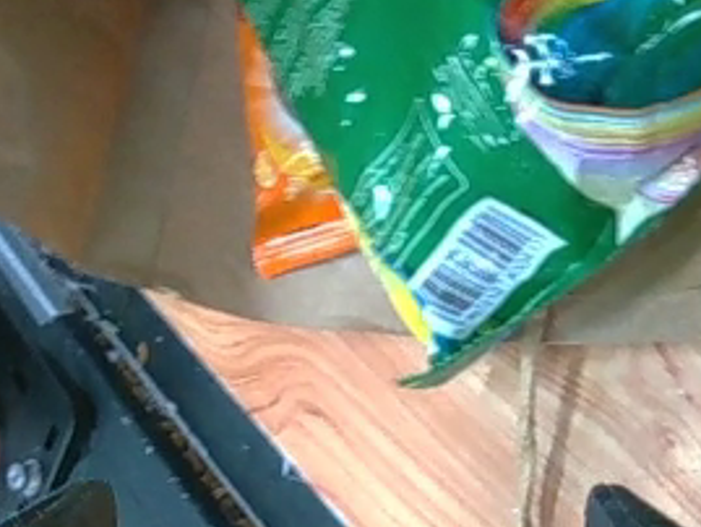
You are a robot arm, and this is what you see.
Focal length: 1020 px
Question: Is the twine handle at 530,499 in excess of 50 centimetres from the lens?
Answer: nope

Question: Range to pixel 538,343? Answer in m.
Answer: 0.227 metres

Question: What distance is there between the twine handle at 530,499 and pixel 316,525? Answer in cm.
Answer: 7.9 centimetres

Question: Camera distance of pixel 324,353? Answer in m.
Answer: 0.282 metres

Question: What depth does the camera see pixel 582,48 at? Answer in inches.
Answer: 6.6 inches

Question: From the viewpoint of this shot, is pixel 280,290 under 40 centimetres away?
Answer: yep

